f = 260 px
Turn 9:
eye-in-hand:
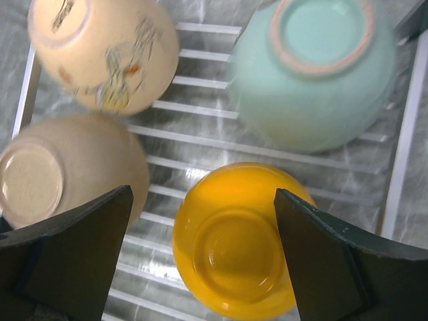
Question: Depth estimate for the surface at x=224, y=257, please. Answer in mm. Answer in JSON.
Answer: {"answer_mm": 140}

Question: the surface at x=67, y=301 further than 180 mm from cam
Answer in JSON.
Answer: {"answer": false}

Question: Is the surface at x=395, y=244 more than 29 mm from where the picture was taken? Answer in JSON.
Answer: {"answer": true}

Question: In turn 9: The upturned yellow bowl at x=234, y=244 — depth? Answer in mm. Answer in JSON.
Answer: {"answer_mm": 139}

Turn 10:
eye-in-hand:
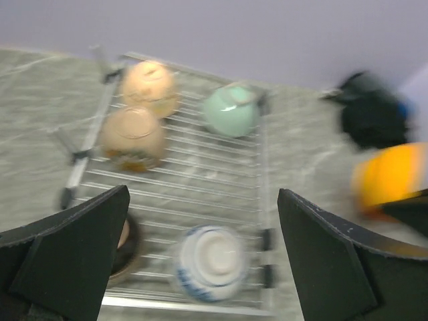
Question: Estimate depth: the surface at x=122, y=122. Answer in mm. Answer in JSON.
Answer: {"answer_mm": 396}

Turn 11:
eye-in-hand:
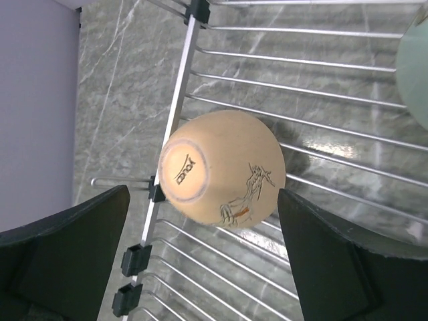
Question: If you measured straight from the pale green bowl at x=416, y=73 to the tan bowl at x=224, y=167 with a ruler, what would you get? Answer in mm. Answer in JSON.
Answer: {"answer_mm": 131}

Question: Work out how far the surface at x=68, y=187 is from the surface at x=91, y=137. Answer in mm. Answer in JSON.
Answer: {"answer_mm": 146}

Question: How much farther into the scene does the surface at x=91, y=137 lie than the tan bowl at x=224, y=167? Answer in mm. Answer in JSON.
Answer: {"answer_mm": 263}

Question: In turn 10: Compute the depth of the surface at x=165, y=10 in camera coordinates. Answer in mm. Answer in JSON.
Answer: {"answer_mm": 518}

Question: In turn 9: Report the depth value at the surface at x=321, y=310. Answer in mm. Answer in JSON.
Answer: {"answer_mm": 84}

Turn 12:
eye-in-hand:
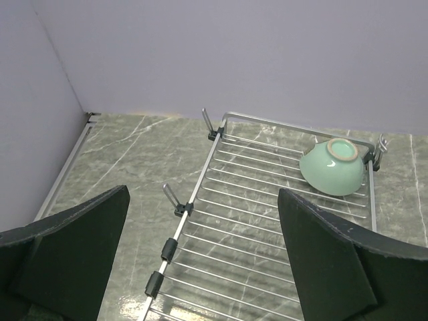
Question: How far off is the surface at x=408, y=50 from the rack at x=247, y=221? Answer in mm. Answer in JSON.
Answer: {"answer_mm": 438}

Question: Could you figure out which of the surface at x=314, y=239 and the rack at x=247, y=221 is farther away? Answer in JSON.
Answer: {"answer": "rack at x=247, y=221"}

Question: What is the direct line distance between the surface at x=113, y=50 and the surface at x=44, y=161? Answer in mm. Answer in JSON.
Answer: {"answer_mm": 278}

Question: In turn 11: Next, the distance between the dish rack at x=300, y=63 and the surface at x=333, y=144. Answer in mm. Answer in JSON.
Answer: {"answer_mm": 86}

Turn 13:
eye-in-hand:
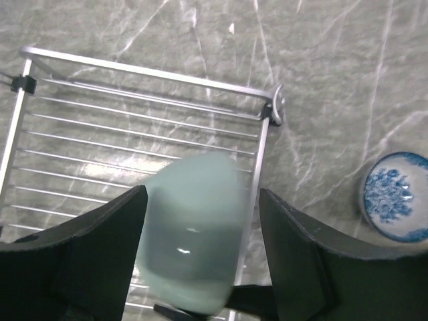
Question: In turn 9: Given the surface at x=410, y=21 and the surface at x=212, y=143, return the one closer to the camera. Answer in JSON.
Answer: {"answer": "surface at x=410, y=21"}

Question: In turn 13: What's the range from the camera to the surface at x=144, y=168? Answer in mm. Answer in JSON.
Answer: {"answer_mm": 377}

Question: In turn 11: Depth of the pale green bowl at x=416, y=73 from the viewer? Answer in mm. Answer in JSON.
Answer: {"answer_mm": 156}

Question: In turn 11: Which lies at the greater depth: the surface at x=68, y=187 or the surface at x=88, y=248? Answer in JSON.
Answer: {"answer": "surface at x=68, y=187"}

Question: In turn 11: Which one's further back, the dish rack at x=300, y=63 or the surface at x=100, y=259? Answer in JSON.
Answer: {"answer": "dish rack at x=300, y=63"}

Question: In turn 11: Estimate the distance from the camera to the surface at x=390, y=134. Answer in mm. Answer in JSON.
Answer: {"answer_mm": 218}

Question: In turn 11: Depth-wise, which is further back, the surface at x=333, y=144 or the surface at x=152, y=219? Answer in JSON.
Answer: {"answer": "surface at x=152, y=219"}

